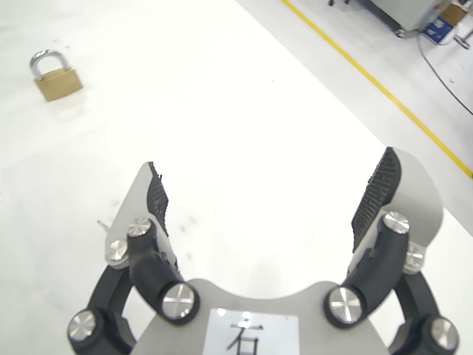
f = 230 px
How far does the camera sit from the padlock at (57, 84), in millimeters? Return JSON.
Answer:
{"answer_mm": 254}
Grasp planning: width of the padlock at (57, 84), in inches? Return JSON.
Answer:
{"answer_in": 1.8}
